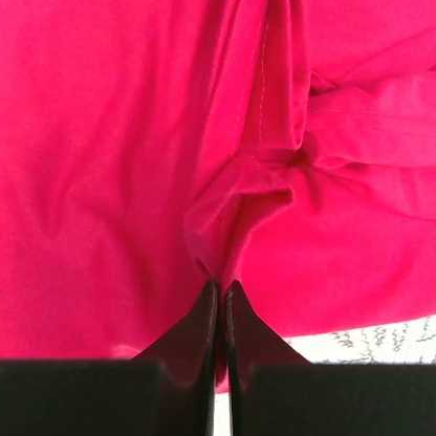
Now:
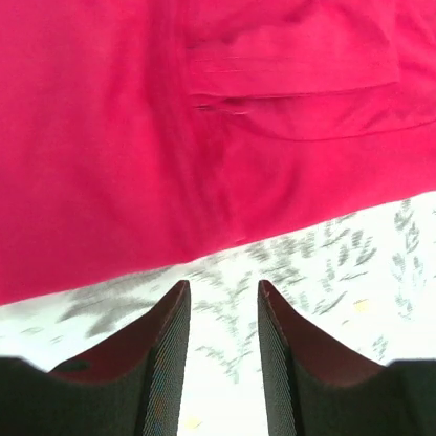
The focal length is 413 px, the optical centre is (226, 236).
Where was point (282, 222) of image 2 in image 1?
[381, 313]
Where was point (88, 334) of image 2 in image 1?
hidden
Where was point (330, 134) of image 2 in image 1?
out of view
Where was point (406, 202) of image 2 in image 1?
out of view
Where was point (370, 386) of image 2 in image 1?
on the gripper
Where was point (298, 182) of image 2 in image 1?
[409, 268]
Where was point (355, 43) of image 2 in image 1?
out of view
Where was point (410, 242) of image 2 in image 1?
out of view
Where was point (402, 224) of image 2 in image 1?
out of view
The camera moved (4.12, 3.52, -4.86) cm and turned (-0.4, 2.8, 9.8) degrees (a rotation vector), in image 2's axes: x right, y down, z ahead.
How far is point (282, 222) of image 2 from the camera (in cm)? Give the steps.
In image 1: (381, 313)
Lens distortion: small
Corrected for the turn = (381, 313) rotated by (0.4, -2.8, -9.8) degrees = (369, 283)
Shift in x = 369 − 282 = 87 px
Pixels from centre = 369 − 226 = 143 px
Depth = (focal length × move right − pixels from centre × move ahead) / shift = (413 × 4.12 − 143 × (-4.86)) / 87 = (1701.56 − (-694.98)) / 87 = 2396.54 / 87 = 27.5 cm
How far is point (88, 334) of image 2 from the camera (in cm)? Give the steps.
In image 1: hidden, so can't triangulate
Depth by eye ≈ 25.4 cm
